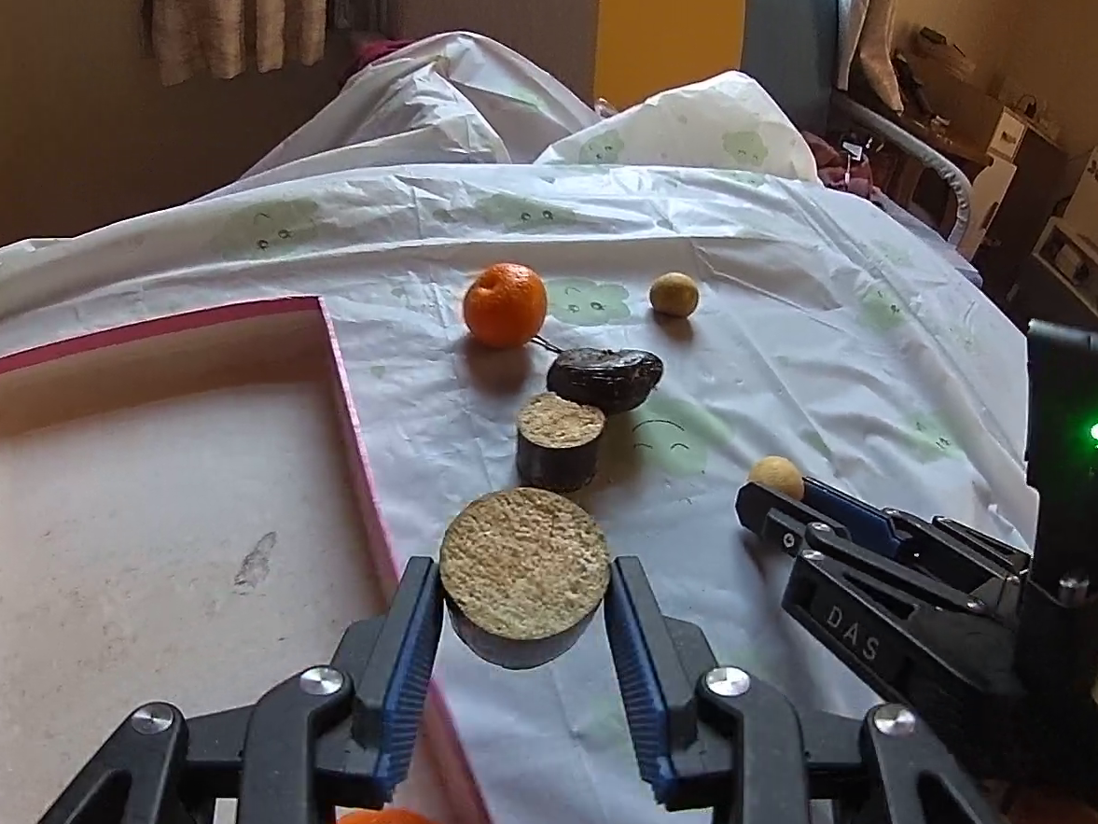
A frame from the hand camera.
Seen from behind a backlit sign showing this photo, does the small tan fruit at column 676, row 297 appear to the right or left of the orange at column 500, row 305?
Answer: Left.
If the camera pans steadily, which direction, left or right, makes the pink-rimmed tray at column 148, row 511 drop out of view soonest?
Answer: Right.
